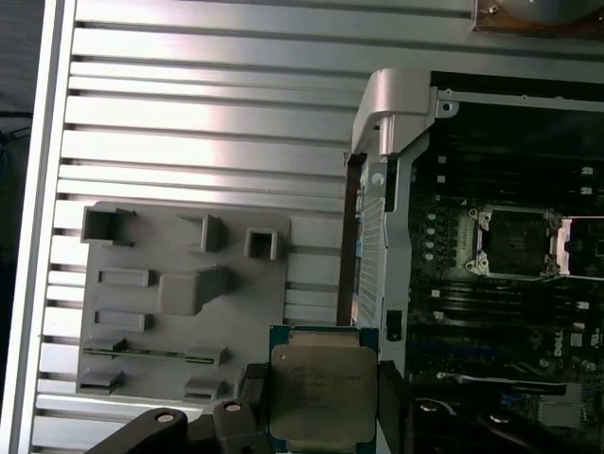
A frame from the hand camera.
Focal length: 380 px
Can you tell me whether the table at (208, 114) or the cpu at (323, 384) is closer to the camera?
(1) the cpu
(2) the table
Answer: 1
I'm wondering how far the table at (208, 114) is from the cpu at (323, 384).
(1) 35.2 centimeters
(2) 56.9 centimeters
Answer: 1
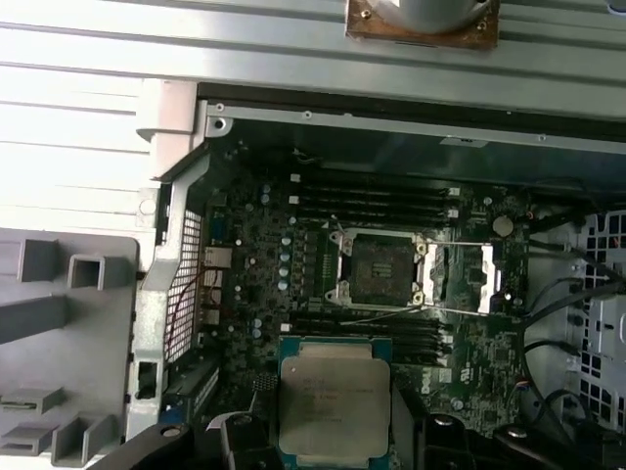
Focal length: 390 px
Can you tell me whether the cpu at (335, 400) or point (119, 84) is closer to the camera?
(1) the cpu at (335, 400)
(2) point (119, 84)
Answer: 1
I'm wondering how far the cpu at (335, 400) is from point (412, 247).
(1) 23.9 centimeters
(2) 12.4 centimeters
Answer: 1
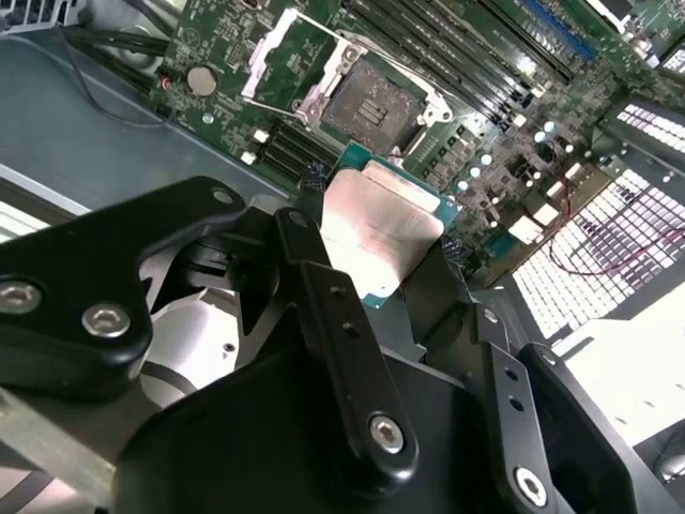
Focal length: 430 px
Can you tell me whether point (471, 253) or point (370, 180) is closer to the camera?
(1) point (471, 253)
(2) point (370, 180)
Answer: 2
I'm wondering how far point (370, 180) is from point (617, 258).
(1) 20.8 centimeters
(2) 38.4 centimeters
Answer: 1
